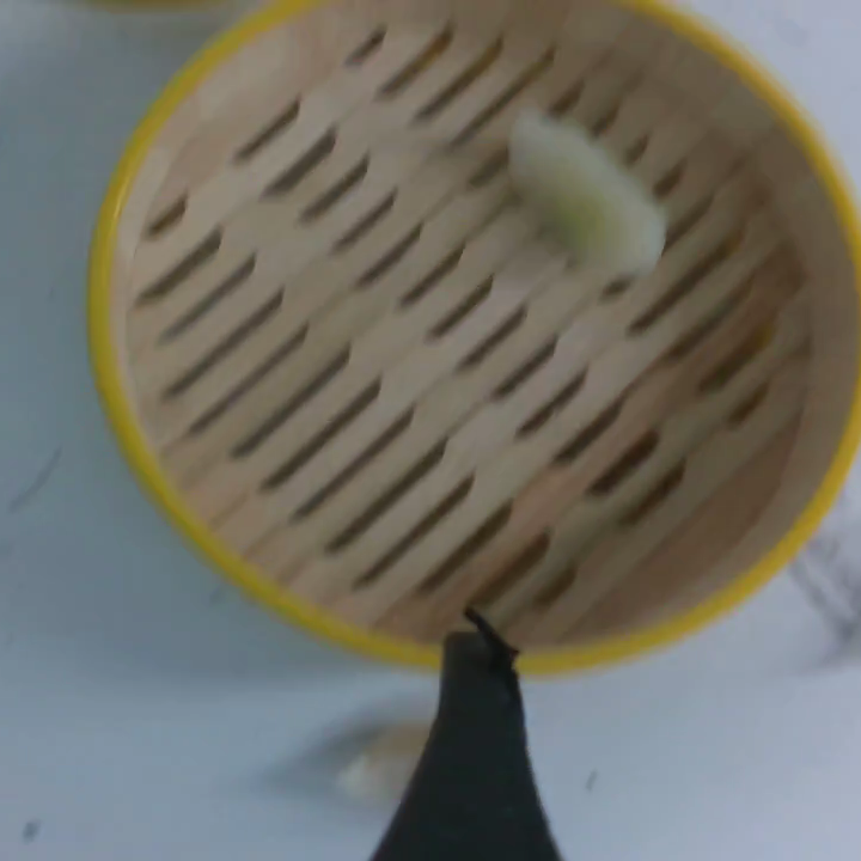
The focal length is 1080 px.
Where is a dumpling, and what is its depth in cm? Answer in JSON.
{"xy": [585, 206], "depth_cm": 34.4}
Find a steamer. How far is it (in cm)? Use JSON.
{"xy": [123, 360], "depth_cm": 31.3}
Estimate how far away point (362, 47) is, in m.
0.338
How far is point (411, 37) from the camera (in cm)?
33.6
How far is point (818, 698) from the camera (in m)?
0.361
